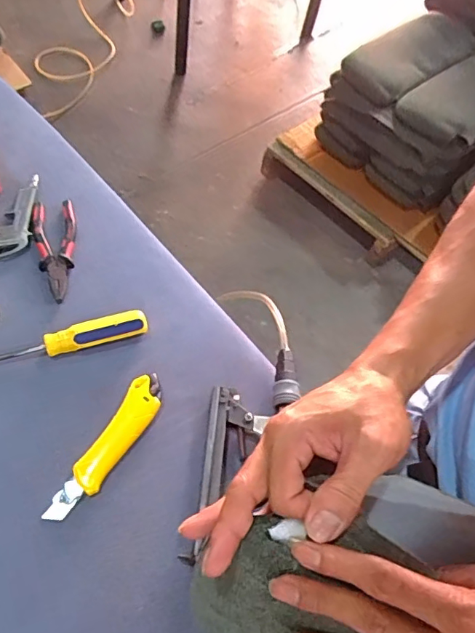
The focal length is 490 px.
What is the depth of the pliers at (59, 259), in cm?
60.7
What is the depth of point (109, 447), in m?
0.483
